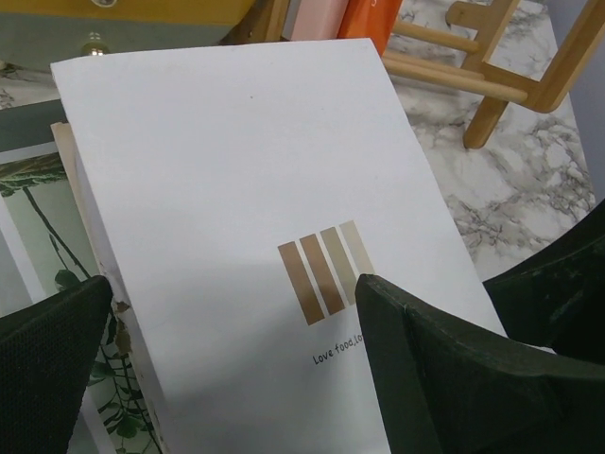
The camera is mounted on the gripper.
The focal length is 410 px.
<question>How far is the orange book at (374, 26) beyond where the jaws currently end, along the gripper axis? Measure in cm. No need to be exact. Just the number.</question>
<answer>22</answer>
<question>Sideways move to line up with the orange book at (374, 26), please. Measure in cm. No need to be exact. Just the number. Count left as positive.</question>
<answer>-10</answer>
